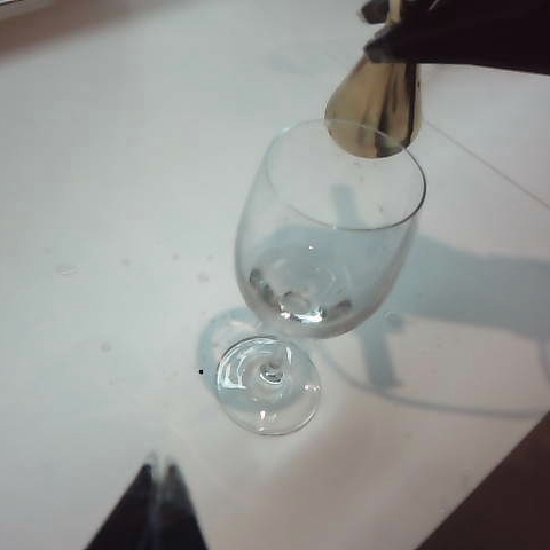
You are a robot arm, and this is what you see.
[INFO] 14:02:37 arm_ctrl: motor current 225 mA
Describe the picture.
A clear stemmed glass stands on a white surface while a dark gripper holds a shiny gold-toned metal object near its rim, with another dark gripper tip at the bottom edge.
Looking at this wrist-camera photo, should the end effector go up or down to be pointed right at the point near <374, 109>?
up
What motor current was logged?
225 mA
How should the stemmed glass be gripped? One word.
Gently
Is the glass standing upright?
Yes, the glass is standing upright on its base.
